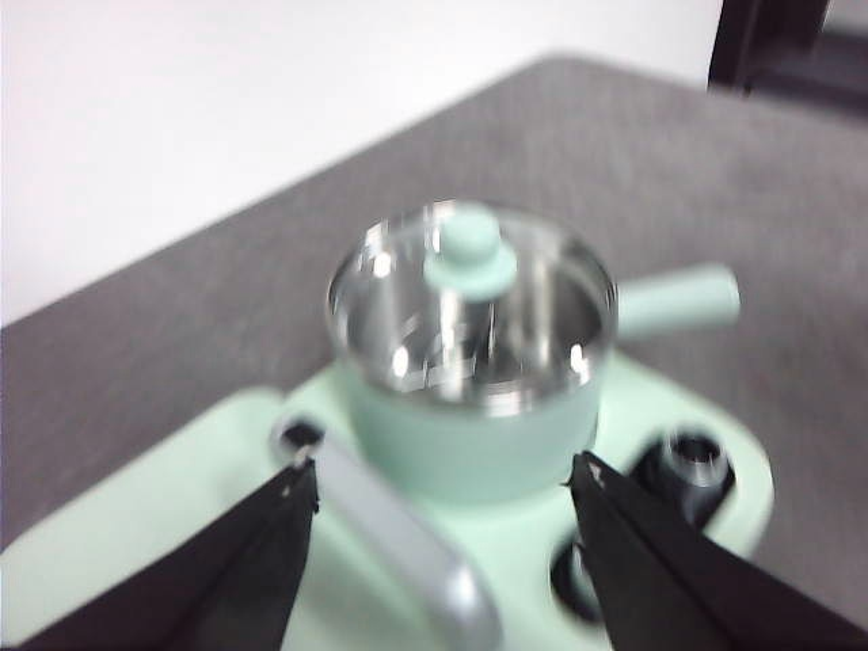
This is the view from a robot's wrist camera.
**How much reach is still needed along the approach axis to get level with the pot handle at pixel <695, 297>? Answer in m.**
About 0.243 m, forward only.

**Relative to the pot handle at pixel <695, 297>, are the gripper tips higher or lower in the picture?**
The gripper tips are lower in the picture.

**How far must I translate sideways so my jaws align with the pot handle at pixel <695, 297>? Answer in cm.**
Estimate: 14.7 cm right.

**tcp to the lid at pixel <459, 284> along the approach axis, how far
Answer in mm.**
The lid at pixel <459, 284> is 196 mm ahead.

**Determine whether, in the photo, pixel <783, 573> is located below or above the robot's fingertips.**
In the photo, pixel <783, 573> is below the robot's fingertips.

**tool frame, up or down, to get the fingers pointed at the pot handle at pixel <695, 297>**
Move down.

